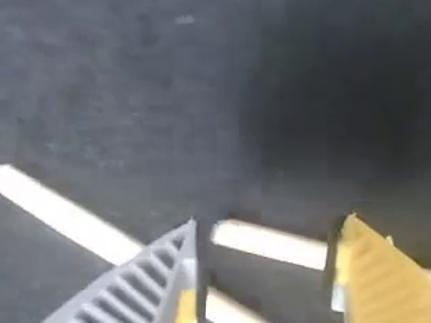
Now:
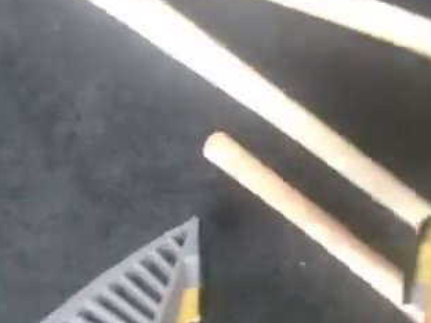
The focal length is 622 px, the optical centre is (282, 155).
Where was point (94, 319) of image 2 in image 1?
on the gripper
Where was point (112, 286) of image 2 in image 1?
on the gripper
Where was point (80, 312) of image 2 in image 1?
on the gripper
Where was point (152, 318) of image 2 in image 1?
on the gripper
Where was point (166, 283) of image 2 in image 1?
on the gripper
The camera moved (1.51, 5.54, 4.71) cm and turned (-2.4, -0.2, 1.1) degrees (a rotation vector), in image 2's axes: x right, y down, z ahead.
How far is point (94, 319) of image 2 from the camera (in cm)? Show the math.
Match in image 1: it moves with the camera, so can't triangulate
Depth ≈ 10.0 cm
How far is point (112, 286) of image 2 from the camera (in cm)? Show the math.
Match in image 1: it moves with the camera, so can't triangulate
Depth ≈ 10.8 cm
